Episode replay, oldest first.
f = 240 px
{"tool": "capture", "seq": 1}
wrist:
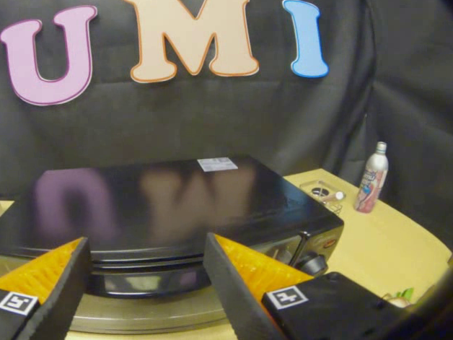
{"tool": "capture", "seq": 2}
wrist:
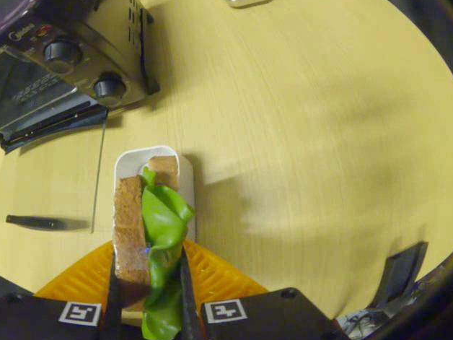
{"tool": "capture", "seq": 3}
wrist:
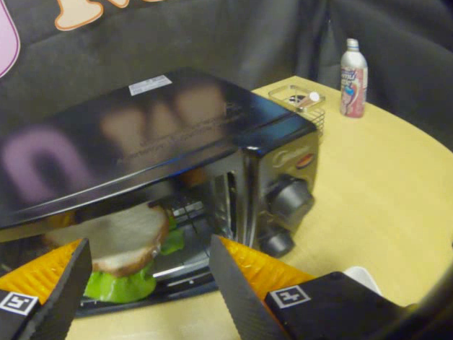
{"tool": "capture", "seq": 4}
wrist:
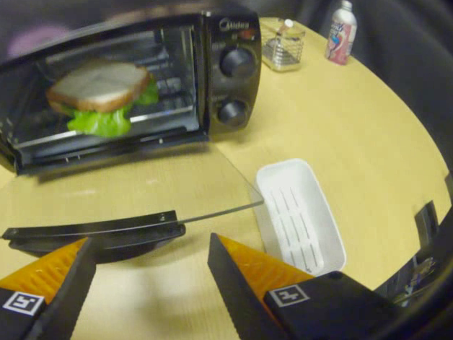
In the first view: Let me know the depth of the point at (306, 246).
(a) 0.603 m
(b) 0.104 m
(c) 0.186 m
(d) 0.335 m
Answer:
(c) 0.186 m
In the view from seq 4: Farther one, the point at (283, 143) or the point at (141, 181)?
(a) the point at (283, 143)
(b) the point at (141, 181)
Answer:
(a) the point at (283, 143)
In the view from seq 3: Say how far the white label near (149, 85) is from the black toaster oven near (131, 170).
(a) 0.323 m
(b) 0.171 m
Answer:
(b) 0.171 m
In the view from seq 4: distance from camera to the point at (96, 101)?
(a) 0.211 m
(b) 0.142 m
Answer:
(a) 0.211 m
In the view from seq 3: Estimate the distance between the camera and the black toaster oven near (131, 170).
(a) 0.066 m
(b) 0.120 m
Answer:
(b) 0.120 m
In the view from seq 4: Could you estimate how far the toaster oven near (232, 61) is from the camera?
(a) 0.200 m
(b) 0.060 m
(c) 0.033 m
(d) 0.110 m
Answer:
(a) 0.200 m
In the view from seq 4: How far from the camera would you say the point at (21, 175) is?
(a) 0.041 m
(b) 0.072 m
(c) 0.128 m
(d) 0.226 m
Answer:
(d) 0.226 m
